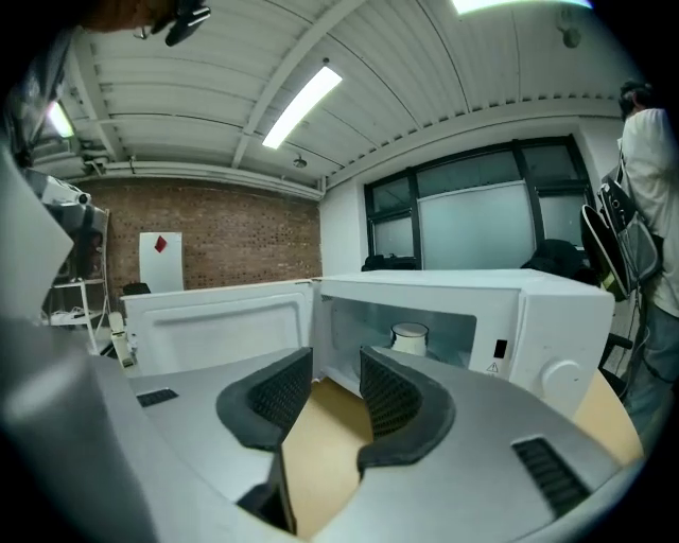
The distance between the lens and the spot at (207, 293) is 22.0 cm.
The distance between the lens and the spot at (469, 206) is 186.5 cm.
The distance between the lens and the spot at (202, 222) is 203.9 cm.
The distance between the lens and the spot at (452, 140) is 157.8 cm.
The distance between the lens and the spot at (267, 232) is 284.5 cm.
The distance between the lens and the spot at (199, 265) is 203.7 cm.
